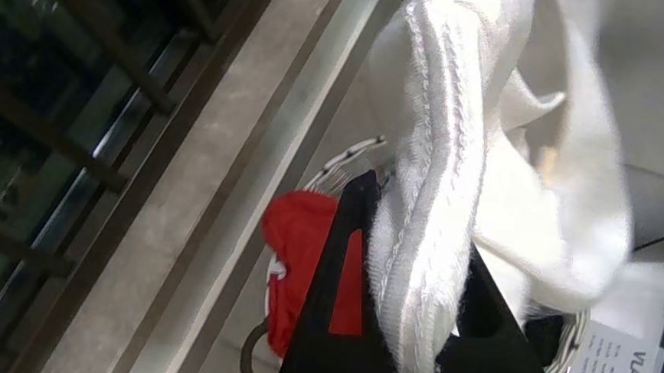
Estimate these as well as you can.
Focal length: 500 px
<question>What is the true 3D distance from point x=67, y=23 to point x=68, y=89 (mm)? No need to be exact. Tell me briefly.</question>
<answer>About 78 millimetres, straight-line.</answer>
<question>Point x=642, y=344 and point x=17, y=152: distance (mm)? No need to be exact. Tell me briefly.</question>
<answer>About 754 millimetres.</answer>
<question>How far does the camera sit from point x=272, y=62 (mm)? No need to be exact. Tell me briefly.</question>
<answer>Its depth is about 789 millimetres.</answer>
